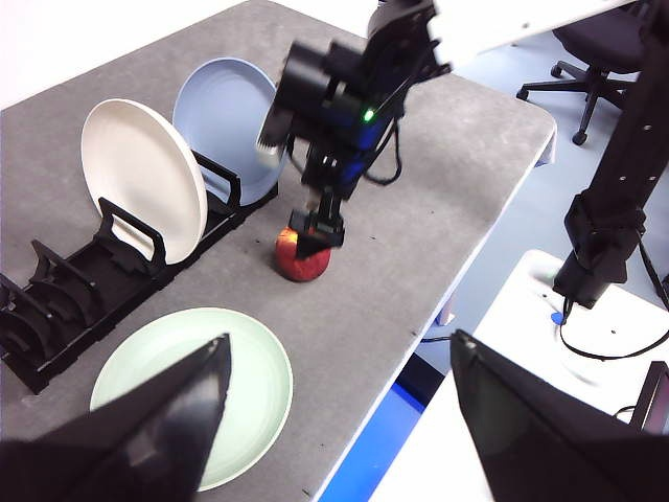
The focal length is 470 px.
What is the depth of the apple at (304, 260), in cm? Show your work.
Real size ≈ 7.0 cm
Edges: (275, 245), (324, 271)
Apparent size = √((324 - 275)² + (271 - 245)²) = 55 px
Distance from the camera = focal length · real size / apparent size = 470 · 7.0 / 55 = 59.8 cm
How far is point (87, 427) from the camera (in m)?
0.083
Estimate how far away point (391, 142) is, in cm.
82.7
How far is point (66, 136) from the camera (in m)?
0.777
